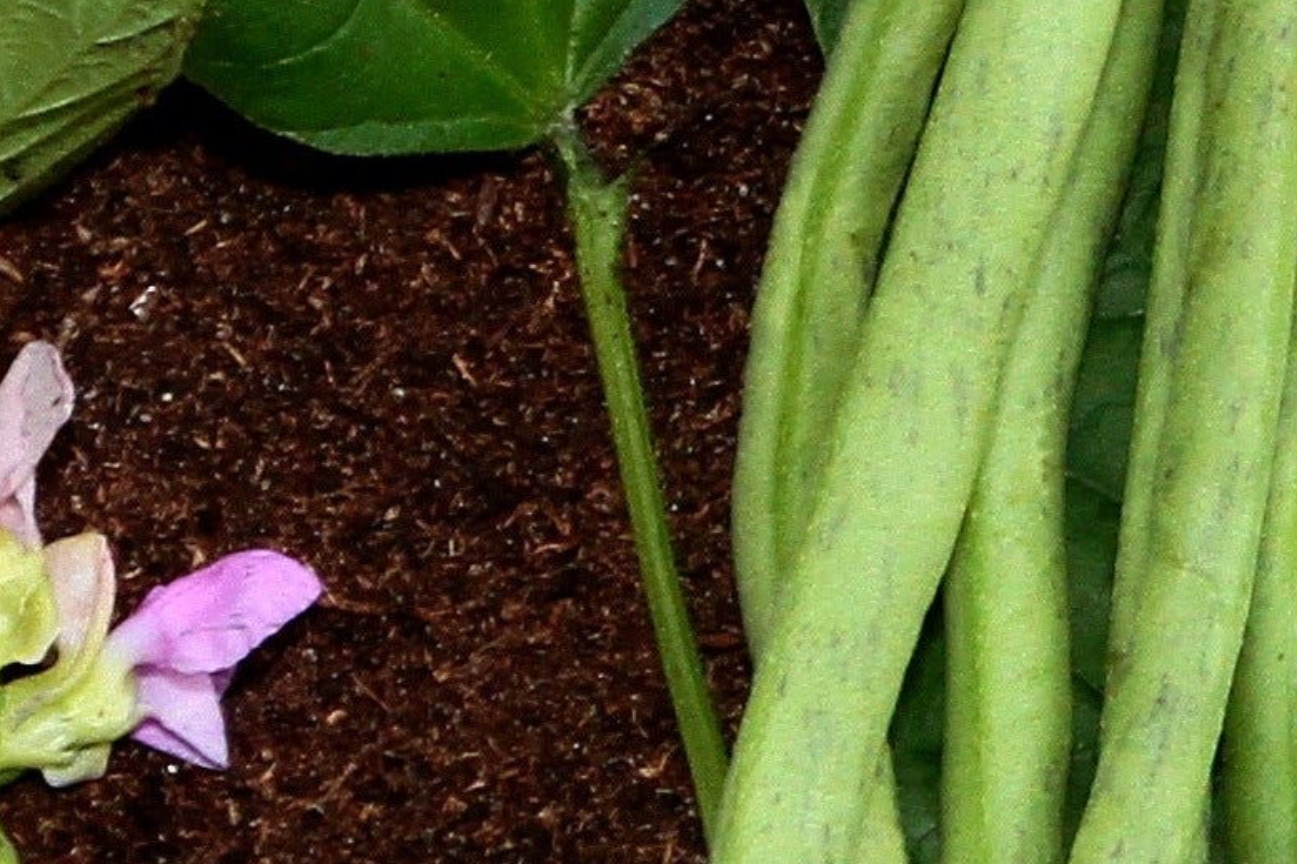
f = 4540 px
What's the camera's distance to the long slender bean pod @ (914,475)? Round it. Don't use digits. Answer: Twenty-seven centimetres
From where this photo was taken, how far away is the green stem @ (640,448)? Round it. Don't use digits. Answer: Thirty centimetres
